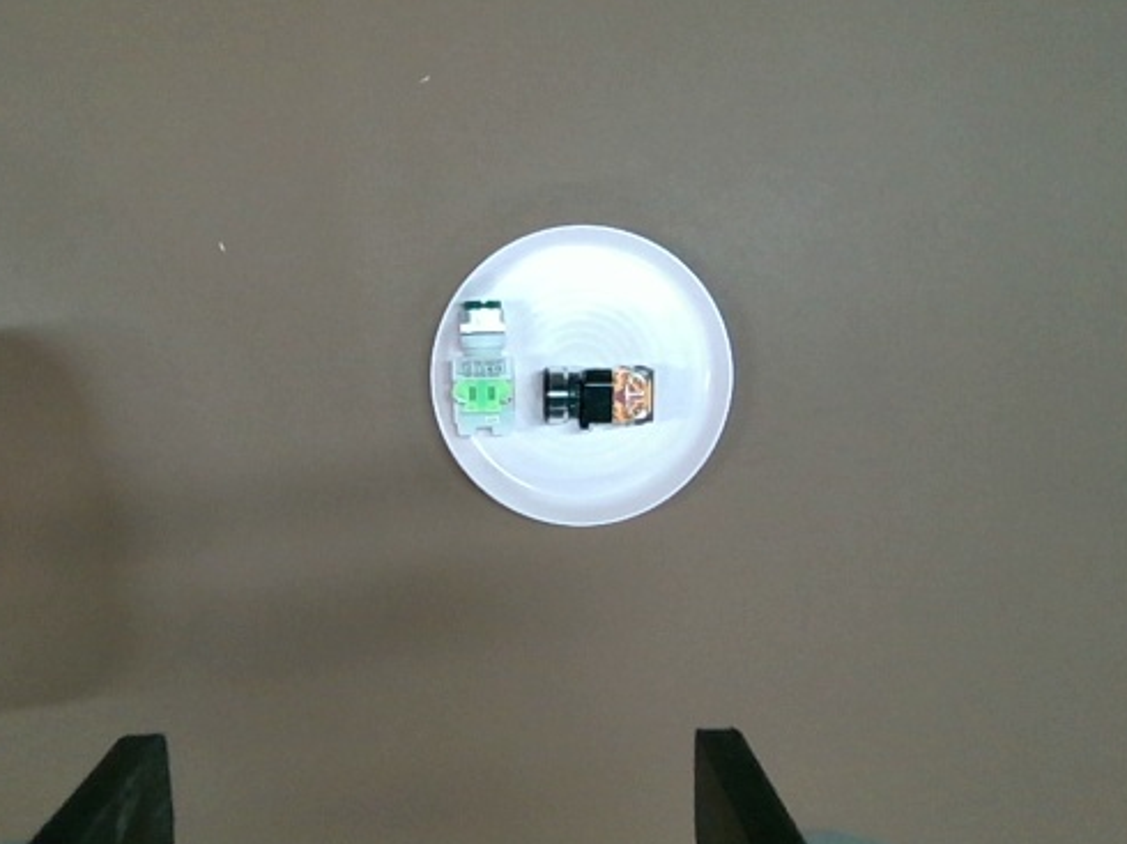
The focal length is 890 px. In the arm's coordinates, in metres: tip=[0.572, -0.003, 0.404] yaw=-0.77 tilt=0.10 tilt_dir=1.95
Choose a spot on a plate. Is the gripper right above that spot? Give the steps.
Plate: at (594, 295)
Going straight down, the gripper lands at: (527, 470)
Error right in the picture ≈ 0.043 m
Error up in the picture ≈ 0.110 m
Picture right, in the arm's axes = (cos(yaw), sin(yaw)) = (cos(-0.77), sin(-0.77)) = (0.718, -0.696)
Picture up, in the arm's axes = (-sin(yaw), cos(yaw)) = (0.696, 0.718)
Move = error right × picture right + error up × picture up = 0.043 × (0.718, -0.696) + 0.110 × (0.696, 0.718) = (0.107, 0.049) m
Goal = tip + move = (0.572, -0.003) + (0.107, 0.049) = (0.679, 0.046) m
Length of the move = √(0.107² + 0.049²) = 0.118 m
Lined up (within 0.02 m)? 0.118 ≥ 0.02, so no
